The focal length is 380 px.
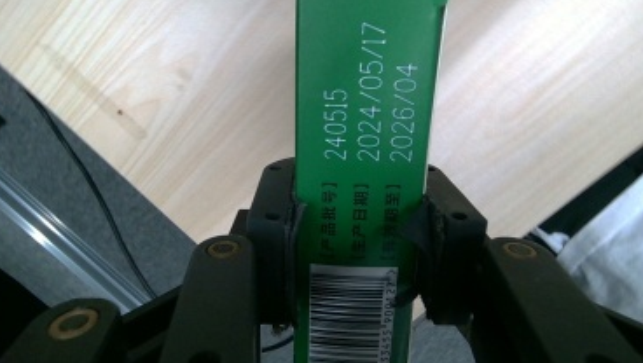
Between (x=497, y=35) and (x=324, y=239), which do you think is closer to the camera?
(x=324, y=239)

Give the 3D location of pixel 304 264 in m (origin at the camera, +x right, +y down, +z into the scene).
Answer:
(-0.004, 0.019, 0.087)

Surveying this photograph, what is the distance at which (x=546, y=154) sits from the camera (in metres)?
0.243

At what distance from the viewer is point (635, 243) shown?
0.288 meters

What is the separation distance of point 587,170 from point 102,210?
1.050 m

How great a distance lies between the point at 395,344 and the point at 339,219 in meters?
0.035

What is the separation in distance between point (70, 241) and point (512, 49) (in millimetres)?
1136

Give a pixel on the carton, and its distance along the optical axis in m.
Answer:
(371, 93), 0.077 m

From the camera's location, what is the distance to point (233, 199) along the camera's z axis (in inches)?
10.45

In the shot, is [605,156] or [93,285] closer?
[605,156]

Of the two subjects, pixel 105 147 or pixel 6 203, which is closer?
pixel 105 147

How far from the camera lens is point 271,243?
0.253 feet

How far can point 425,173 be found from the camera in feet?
0.270

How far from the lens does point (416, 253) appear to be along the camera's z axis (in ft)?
0.284

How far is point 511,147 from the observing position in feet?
0.797

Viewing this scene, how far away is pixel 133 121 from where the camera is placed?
0.833 feet

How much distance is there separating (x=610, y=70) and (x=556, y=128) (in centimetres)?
4.4

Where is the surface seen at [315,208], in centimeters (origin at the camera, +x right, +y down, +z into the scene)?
(-0.1, 0.6, 8.4)
